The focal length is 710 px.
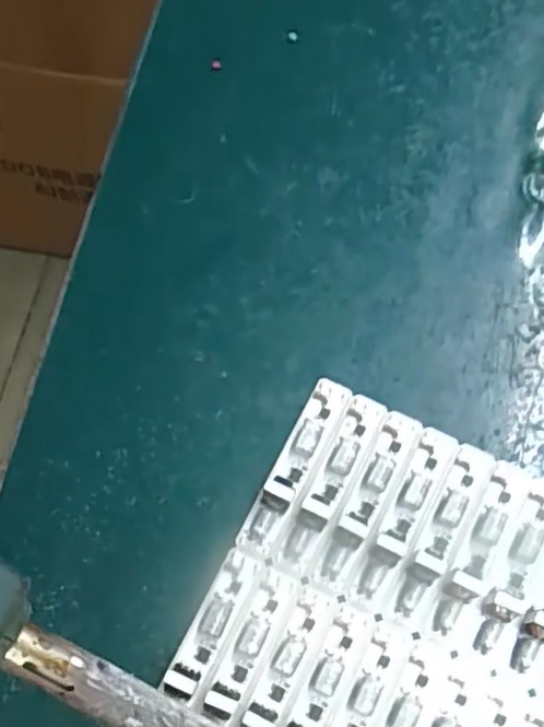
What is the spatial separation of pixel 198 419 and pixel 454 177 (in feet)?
0.487

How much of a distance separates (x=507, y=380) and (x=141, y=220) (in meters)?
0.163

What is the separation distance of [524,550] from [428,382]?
7.5 cm

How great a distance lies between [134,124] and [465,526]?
21.9cm

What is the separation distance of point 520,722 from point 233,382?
16.5 centimetres

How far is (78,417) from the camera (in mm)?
283

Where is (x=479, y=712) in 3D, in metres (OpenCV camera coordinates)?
(0.073, 0.122, 0.231)

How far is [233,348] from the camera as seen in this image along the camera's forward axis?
0.295 meters

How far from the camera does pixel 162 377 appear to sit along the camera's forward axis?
28.9 centimetres

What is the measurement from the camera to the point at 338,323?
11.68 inches

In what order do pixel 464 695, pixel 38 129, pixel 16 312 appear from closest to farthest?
pixel 464 695 < pixel 38 129 < pixel 16 312

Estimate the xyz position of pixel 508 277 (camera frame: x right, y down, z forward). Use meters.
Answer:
(0.095, -0.031, 0.303)

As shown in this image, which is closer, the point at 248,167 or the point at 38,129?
the point at 248,167

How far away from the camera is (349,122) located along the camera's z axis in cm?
33.9

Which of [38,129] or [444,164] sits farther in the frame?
[38,129]

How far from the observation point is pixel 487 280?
0.302m

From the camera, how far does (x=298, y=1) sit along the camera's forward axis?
0.362m

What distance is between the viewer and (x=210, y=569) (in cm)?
25.3

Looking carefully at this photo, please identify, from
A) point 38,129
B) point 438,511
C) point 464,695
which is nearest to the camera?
point 464,695

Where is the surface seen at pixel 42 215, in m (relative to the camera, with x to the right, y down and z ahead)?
(-0.313, -0.186, 1.040)

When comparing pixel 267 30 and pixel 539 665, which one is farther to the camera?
pixel 267 30

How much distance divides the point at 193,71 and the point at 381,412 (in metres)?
0.172

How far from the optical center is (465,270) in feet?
0.999
